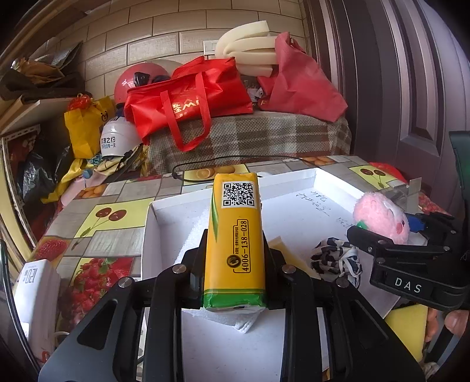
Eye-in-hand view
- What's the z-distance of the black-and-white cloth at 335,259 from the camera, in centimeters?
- ~14.2 cm
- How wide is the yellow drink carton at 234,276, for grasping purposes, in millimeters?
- ~26 mm
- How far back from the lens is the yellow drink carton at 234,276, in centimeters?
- ~7.0 cm
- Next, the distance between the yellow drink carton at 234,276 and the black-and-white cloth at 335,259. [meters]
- ~0.122 m
